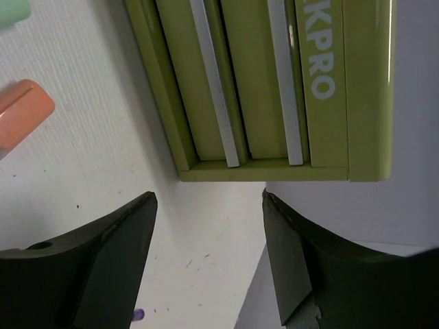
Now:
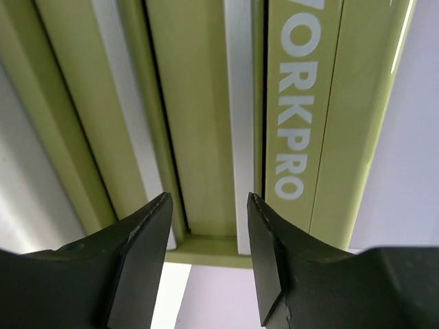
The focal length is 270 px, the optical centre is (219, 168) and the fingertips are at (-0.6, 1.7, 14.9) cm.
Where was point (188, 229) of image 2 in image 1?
[249, 153]
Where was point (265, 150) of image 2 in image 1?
[301, 59]
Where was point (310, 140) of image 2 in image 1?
[333, 39]
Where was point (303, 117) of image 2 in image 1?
[324, 20]
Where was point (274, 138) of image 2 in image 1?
[305, 44]
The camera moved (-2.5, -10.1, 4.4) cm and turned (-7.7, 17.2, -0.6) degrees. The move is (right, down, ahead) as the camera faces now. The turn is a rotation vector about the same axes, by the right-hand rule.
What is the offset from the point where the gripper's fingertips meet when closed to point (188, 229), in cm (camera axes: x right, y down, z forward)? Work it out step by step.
In image 1: (249, 153)
Lens distortion: small
Without the rotation = (249, 153) rotated by (7.7, -17.2, 0.6) degrees = (167, 115)
Shift in y = 115 − 229 = -114 px
Pixels from centre = 115 − 168 = -53 px
Depth = (focal length × move down − pixels from centre × move ahead) ÷ shift = (270 × (-10.1) − (-53) × 4.4) ÷ (-114) = (-2727 − (-233.2)) ÷ (-114) = -2493.8 ÷ (-114) = 21.9 cm
Right of the camera = (x − centre x) × depth ÷ focal length = (188 − 219) × 21.9 ÷ 270 = -2.5 cm
Down from the camera = (y − centre y) × depth ÷ focal length = (229 − 168) × 21.9 ÷ 270 = 4.9 cm
Offset = (right, down, depth) − fingertips = (-2.5, 4.9, 21.9) − (-0.6, 1.7, 14.9) = (-1.9, 3.2, 7.0) cm
Between the fingers? no
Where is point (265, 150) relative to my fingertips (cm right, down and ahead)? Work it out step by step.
In image 1: (301, 59)
Lens distortion: small
Without the rotation = (301, 59) rotated by (7.7, -17.2, 0.6) degrees = (221, 21)
Shift in y = 21 − 150 = -129 px
Pixels from centre = 21 − 168 = -147 px
Depth = (focal length × move down − pixels from centre × move ahead) ÷ shift = (270 × (-10.1) − (-147) × 4.4) ÷ (-129) = (-2727 − (-646.8)) ÷ (-129) = -2080.2 ÷ (-129) = 16.1 cm
Right of the camera = (x − centre x) × depth ÷ focal length = (265 − 219) × 16.1 ÷ 270 = 2.7 cm
Down from the camera = (y − centre y) × depth ÷ focal length = (150 − 168) × 16.1 ÷ 270 = -1.1 cm
Offset = (right, down, depth) − fingertips = (2.7, -1.1, 16.1) − (-0.6, 1.7, 14.9) = (3.3, -2.8, 1.2) cm
Between the fingers? no
